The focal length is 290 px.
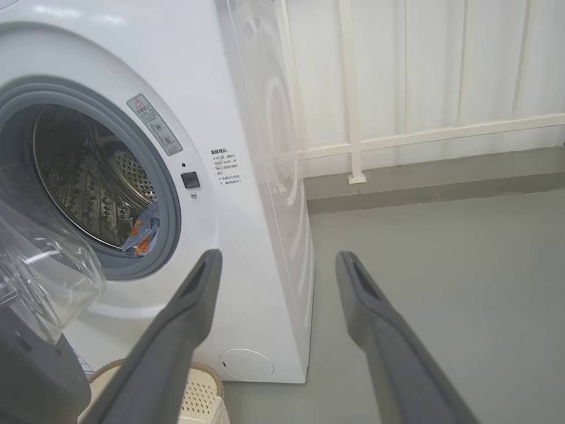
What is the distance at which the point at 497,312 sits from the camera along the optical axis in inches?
25.59

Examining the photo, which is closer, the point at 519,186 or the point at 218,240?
the point at 218,240

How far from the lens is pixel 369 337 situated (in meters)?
0.075

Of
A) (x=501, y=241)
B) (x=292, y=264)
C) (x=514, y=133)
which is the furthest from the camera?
(x=514, y=133)

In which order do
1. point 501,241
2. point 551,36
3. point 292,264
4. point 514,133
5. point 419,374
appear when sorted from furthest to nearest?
1. point 514,133
2. point 551,36
3. point 501,241
4. point 292,264
5. point 419,374

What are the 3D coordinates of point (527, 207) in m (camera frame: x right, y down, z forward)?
(0.843, -0.015, 1.017)

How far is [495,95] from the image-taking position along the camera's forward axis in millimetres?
1147

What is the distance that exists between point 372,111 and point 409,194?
37.5 centimetres

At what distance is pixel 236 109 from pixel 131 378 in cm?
31.6

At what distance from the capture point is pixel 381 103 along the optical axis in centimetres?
121.8

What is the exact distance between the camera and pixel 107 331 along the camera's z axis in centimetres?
55.7

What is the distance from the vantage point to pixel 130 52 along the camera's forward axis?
321 mm

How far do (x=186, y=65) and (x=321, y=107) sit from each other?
0.997 metres

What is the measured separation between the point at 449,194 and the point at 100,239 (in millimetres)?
1173

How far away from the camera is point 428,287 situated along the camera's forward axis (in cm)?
76.4

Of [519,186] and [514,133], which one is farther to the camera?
[514,133]

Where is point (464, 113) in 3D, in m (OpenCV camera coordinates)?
(0.715, -0.387, 1.188)

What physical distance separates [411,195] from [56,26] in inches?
45.25

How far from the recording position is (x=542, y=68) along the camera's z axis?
1084mm

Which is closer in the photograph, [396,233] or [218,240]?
[218,240]

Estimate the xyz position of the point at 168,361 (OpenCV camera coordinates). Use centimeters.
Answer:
(-2.8, 3.6, 6.5)

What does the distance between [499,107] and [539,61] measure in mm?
184

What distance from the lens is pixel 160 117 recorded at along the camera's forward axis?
14.43 inches
